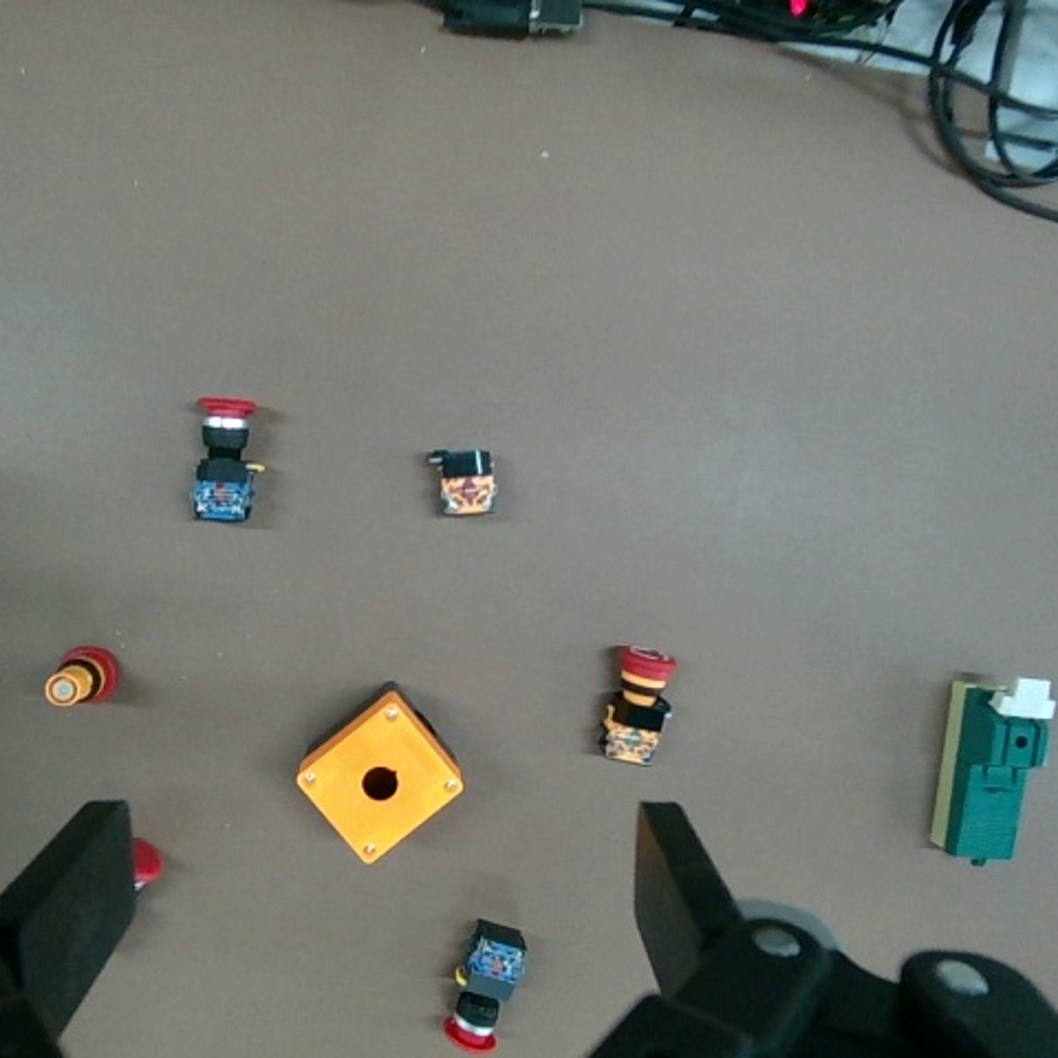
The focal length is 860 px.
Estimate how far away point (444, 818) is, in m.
0.59
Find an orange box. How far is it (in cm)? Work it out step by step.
Position in the image: (384, 772)
Edges: (329, 819), (433, 730)
Apparent size = sqrt((433 - 329)**2 + (819 - 730)**2) = 137 px
Real size ~ 8.4 cm
Depth = focal length * real size / apparent size = 860 * 8.4 / 137 = 52.7 cm
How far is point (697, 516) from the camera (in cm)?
59.8
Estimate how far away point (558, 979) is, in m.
0.61
